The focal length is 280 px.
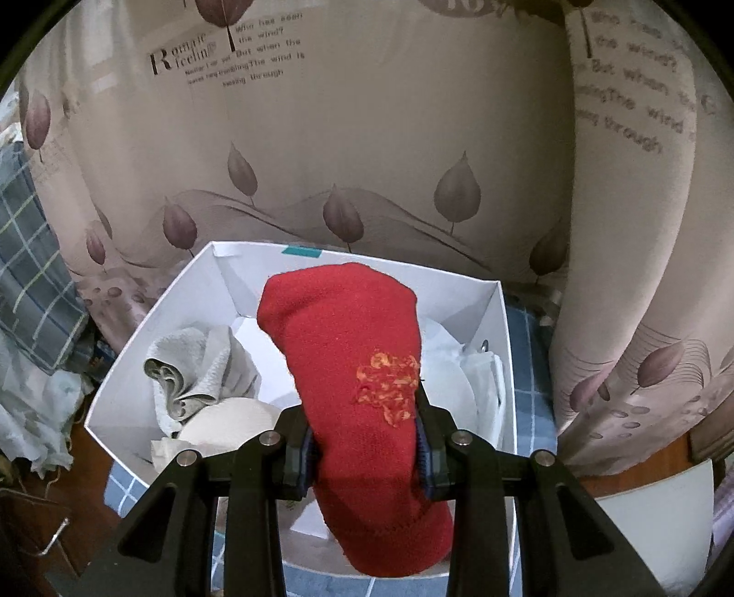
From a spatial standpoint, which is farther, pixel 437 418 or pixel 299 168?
pixel 299 168

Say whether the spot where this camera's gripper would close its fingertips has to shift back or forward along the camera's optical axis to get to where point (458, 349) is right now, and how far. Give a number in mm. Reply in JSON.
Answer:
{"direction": "forward", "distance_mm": 97}

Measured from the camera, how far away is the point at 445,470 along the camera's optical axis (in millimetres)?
67

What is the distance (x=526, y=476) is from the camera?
6.2cm

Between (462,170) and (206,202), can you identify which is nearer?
(462,170)

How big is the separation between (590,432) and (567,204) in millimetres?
373

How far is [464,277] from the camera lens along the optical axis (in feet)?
0.762

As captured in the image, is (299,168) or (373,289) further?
(299,168)

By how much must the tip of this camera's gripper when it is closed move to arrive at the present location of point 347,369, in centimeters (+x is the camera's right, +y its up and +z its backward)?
(-0.7, 1.9, 4.3)

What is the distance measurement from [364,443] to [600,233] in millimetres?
196

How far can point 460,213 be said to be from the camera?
301 millimetres

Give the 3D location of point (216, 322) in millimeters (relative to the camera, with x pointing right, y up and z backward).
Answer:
(-172, -13, -296)

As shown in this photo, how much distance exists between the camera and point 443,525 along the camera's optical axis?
8.1 centimetres

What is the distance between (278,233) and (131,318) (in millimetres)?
438

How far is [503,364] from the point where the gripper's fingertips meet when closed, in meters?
0.107

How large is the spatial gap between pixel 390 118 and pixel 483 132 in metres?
0.092

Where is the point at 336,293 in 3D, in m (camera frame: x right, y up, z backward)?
(-0.010, 0.006, -0.096)

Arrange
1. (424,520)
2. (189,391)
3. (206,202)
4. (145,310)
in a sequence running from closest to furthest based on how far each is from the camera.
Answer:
(424,520) < (189,391) < (206,202) < (145,310)

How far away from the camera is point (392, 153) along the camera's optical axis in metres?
0.265

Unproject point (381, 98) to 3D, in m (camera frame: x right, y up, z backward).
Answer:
(0.015, 0.204, -0.216)

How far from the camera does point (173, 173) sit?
0.321 meters

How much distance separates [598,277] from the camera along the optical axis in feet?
0.500

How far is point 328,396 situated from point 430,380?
6.13 inches

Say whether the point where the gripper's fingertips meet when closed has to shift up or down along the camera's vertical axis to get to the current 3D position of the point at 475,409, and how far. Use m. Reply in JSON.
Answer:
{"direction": "down", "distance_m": 0.032}

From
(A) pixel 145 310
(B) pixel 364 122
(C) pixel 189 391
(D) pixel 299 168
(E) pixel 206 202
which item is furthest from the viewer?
(A) pixel 145 310

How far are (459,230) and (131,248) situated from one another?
0.524 metres

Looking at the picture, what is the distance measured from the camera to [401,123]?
0.233 metres
